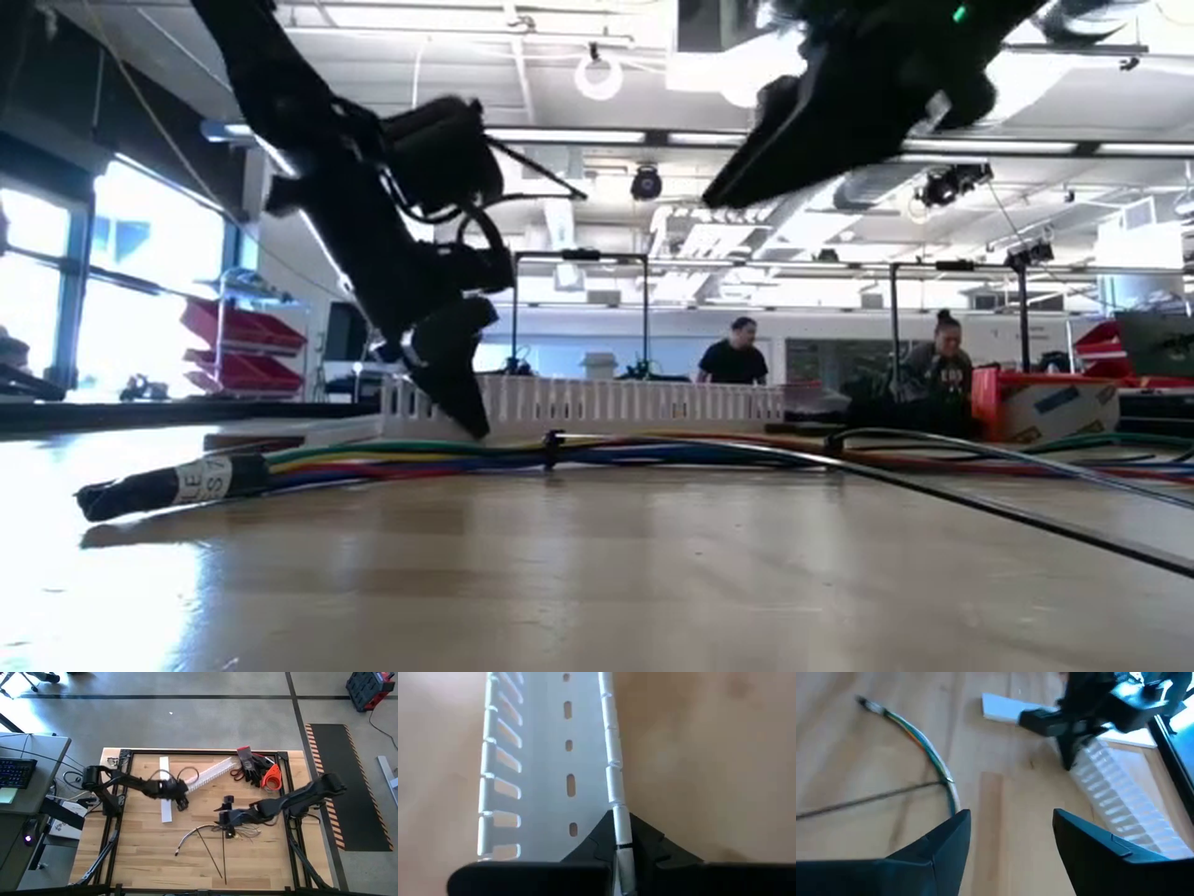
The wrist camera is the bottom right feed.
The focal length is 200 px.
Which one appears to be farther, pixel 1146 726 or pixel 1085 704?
pixel 1146 726

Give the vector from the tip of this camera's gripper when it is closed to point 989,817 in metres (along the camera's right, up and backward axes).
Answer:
(-0.017, -0.022, -0.136)

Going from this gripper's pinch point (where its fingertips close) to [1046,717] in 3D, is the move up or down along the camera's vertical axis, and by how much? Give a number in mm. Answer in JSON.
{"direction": "up", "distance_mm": 96}

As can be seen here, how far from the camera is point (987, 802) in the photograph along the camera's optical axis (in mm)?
254

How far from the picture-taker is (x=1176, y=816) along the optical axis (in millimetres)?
366

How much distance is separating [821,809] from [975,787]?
0.157m

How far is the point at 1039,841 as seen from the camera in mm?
253

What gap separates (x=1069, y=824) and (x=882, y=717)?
0.879 ft

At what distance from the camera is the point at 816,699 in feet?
0.786

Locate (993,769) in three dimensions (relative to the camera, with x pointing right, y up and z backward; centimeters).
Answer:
(-0.3, 2.1, -27.9)

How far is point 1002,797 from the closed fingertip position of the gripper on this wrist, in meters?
0.154

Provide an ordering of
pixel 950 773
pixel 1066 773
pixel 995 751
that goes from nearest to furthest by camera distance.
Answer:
pixel 950 773 < pixel 995 751 < pixel 1066 773

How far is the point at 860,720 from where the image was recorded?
24.7cm

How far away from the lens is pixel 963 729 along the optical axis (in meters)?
0.293

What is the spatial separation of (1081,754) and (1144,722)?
9.2 centimetres

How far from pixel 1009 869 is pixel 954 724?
0.207 m

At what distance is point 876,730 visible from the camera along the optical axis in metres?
0.247

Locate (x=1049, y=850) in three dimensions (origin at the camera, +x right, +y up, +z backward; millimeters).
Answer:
(67, -82, -251)

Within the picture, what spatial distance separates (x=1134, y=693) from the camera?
22.4 cm

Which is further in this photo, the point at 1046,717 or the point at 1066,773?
the point at 1066,773

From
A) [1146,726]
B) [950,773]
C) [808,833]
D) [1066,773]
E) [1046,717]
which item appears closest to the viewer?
[808,833]

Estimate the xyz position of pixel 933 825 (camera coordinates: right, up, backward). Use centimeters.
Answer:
(-6.8, -4.4, -21.9)

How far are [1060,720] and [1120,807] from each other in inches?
6.18

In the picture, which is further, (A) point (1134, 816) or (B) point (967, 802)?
(A) point (1134, 816)

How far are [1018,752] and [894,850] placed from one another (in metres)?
0.206

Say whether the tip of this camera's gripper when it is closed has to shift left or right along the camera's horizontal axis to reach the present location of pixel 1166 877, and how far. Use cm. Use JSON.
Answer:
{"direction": "right", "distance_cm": 2.8}

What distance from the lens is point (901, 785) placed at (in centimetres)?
22.7
